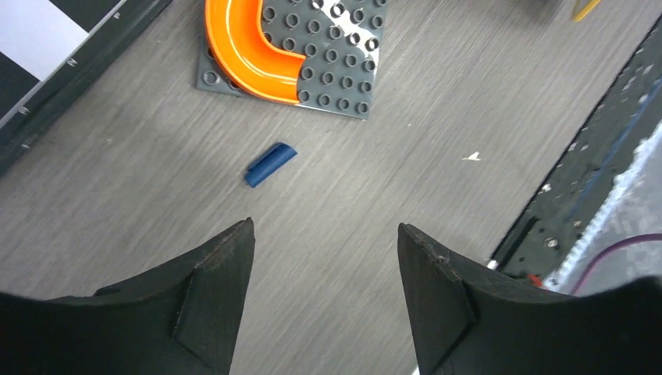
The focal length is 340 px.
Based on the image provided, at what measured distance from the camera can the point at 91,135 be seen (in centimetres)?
20.9

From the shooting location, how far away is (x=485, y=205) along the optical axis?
0.35 meters

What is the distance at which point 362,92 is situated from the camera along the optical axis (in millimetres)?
262

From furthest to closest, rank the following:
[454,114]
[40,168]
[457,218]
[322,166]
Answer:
[457,218]
[454,114]
[322,166]
[40,168]

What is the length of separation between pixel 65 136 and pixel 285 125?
139mm

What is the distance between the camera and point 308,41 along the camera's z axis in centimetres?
24.0

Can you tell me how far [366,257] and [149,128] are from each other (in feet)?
0.66

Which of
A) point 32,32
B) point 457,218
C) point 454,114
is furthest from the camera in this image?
point 457,218

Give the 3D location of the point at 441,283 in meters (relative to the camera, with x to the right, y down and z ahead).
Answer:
(0.031, 0.026, 0.093)

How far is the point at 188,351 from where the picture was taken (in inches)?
3.20

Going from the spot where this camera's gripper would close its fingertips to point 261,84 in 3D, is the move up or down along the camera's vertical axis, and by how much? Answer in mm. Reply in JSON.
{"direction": "up", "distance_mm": 86}

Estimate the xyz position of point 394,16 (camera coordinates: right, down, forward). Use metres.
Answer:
(0.051, -0.138, 0.267)

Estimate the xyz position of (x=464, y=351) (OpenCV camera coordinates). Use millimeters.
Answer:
(31, 38, 78)

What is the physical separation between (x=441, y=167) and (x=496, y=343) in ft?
0.88

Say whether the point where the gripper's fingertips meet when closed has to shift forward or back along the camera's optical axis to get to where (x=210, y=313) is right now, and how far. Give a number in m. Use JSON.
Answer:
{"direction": "back", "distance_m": 0.054}

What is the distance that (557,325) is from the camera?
0.155 feet

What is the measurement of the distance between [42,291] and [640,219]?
2.158 ft

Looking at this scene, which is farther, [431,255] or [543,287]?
[543,287]

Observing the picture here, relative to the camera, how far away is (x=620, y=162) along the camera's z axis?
41.4 cm

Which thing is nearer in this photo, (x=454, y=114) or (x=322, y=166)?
(x=322, y=166)

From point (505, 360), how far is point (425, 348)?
52 mm

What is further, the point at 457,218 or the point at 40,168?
the point at 457,218

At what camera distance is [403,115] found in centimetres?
28.9

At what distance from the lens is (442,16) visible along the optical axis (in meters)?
0.28

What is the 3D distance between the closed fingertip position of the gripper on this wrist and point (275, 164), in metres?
0.11

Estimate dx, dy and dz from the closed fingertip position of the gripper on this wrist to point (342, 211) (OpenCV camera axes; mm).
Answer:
(12, 0, 137)

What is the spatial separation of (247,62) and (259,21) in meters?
0.03
